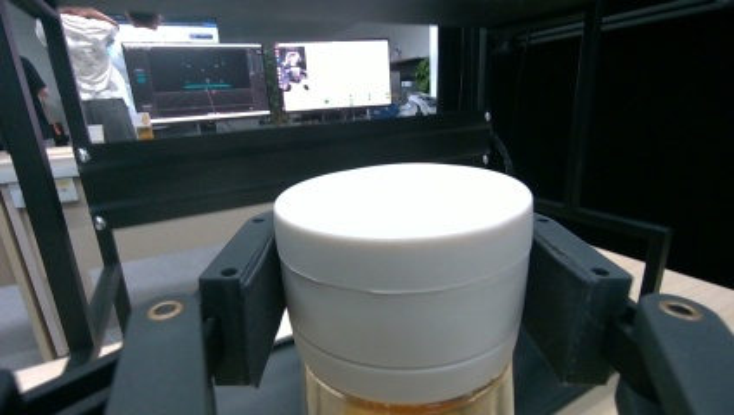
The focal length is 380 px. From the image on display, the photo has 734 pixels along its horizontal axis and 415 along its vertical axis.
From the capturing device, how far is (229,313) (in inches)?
2.70

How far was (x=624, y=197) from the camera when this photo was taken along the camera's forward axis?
3.435ft

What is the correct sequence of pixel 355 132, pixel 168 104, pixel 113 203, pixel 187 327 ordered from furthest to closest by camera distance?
1. pixel 168 104
2. pixel 355 132
3. pixel 113 203
4. pixel 187 327

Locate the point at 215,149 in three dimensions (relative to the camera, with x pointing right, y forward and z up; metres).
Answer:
(-0.106, 0.263, 0.042)

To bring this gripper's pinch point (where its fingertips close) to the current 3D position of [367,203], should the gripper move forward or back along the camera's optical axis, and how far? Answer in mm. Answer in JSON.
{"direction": "back", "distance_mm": 36}

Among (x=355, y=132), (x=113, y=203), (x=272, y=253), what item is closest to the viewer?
(x=272, y=253)

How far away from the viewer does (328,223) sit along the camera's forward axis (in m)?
0.07

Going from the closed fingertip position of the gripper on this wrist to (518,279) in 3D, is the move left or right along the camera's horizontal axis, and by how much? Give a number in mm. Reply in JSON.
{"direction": "right", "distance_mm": 20}

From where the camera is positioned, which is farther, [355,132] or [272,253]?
[355,132]

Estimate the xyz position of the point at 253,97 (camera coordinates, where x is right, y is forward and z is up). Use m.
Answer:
(-0.521, 1.727, 0.512)

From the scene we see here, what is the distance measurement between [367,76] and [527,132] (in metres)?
0.83

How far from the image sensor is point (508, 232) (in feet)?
0.22

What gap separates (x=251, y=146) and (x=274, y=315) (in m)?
0.21

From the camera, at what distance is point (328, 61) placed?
174.3 cm

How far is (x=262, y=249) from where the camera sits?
3.15 inches

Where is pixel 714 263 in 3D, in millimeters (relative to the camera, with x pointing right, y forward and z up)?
(816, 877, -129)

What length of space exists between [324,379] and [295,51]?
1.82 metres

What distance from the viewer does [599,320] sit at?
0.07 m

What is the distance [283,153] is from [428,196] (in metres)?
0.23

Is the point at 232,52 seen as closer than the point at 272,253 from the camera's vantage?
No

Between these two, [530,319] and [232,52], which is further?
[232,52]

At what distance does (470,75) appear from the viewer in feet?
4.25

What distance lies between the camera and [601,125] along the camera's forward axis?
1.06 m

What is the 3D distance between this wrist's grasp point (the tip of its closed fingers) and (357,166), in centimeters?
21.6

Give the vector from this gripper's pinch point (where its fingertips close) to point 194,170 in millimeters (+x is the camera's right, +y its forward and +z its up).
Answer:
(-129, 148, 34)

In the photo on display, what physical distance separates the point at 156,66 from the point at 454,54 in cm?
118.0

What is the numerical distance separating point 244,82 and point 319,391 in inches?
71.37
